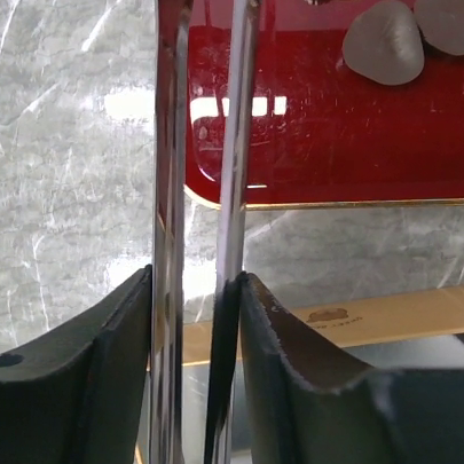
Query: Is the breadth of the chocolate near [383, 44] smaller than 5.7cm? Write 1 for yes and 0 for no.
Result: 1
